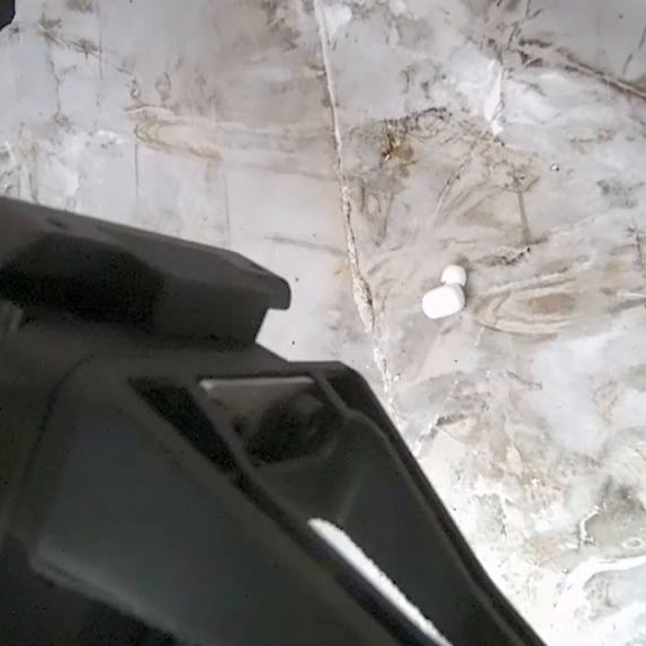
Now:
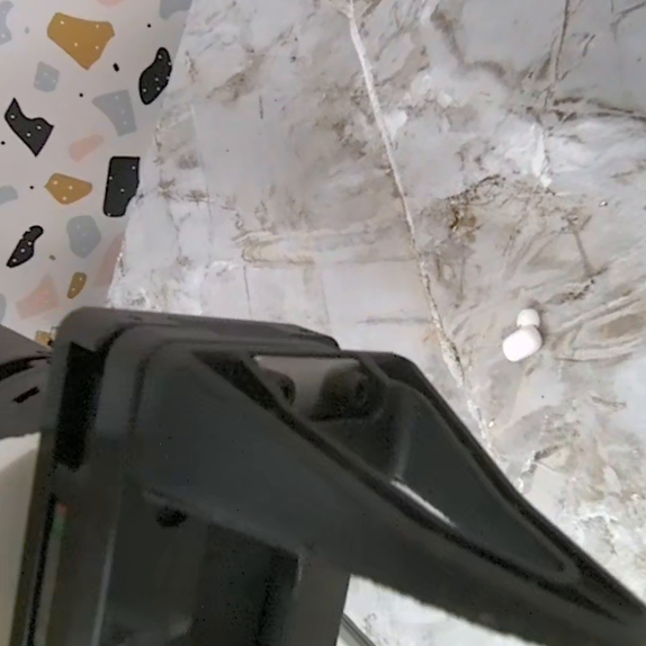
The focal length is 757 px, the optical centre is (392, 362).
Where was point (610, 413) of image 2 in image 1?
[524, 392]
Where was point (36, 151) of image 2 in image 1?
out of view
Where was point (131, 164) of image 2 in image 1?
out of view
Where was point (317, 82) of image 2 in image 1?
out of view
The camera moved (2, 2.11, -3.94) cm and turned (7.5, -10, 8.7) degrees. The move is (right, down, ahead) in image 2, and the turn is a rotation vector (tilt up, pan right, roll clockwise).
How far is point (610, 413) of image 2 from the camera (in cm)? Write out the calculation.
Match in image 1: (524, 392)
Lens distortion: small
Without the rotation = (524, 392) rotated by (-7.5, 10, -8.7) degrees = (679, 464)
Disparity in x = 679 − 610 = 69 px
Pixels from centre = 679 − 392 = 287 px
Depth = (focal length × move right − pixels from centre × move ahead) / disparity = (757 × 2 − 287 × (-3.94)) / 69 = (1514 − (-1130.78)) / 69 = 2644.78 / 69 = 38.3 cm
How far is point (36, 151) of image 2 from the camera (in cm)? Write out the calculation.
Match in image 1: out of view, so can't triangulate
Depth ≈ 66.2 cm
